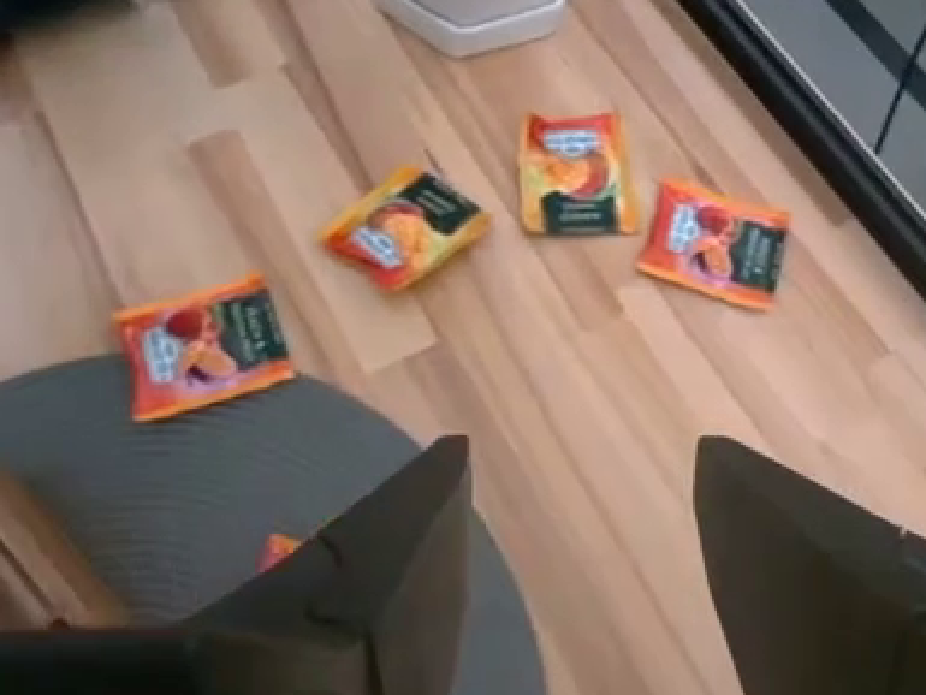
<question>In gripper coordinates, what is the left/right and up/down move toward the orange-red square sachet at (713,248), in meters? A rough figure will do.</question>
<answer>right 0.10 meters / down 0.05 meters</answer>
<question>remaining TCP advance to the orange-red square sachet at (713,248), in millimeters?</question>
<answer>327 millimeters</answer>
